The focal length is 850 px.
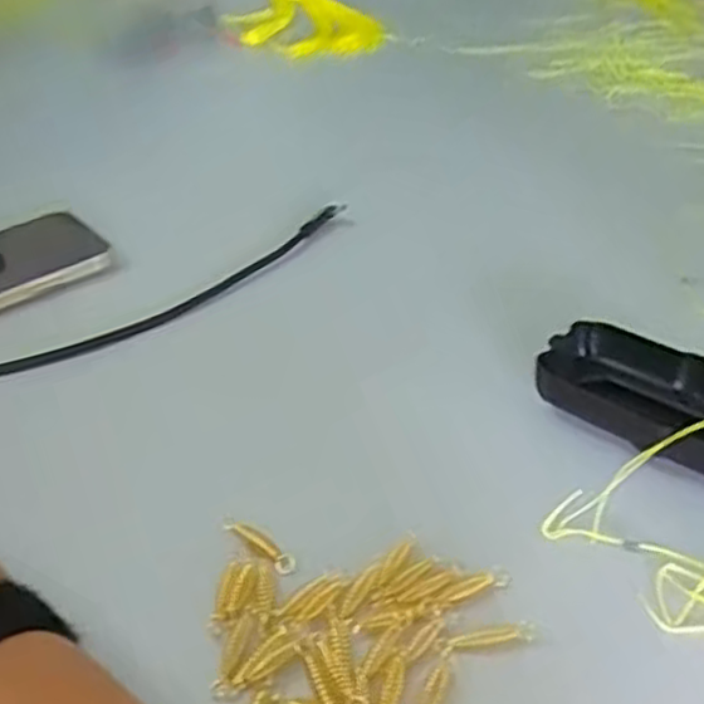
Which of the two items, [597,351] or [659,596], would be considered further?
[597,351]

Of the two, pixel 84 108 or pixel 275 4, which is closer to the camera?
pixel 84 108

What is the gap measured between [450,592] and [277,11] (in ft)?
2.066

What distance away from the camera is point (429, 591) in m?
0.297

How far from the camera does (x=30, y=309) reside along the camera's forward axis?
0.445 metres

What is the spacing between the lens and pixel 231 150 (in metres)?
0.822

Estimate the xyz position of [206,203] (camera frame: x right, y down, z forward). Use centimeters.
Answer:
(-15.1, -15.5, 88.1)

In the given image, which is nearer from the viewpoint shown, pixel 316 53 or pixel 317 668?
pixel 317 668

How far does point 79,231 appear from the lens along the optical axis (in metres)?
0.509

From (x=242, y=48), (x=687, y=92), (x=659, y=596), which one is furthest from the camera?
(x=242, y=48)

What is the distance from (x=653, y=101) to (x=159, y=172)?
0.449m

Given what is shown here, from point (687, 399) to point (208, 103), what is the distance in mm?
542

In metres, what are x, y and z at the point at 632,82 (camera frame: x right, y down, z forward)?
(0.226, -0.217, 0.688)

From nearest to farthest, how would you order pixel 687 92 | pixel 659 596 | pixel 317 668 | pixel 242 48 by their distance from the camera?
pixel 317 668, pixel 659 596, pixel 687 92, pixel 242 48

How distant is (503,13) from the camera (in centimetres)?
96.7

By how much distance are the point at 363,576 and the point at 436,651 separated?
0.036 metres

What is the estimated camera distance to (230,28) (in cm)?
76.9

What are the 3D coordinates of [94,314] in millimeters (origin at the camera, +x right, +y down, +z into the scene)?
(-144, -21, 473)

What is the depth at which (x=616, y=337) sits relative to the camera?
1.276 ft

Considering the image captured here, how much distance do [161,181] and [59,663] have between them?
678 millimetres

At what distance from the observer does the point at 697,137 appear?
60.9 cm

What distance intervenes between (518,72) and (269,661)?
0.566 meters

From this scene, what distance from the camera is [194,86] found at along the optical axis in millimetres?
747
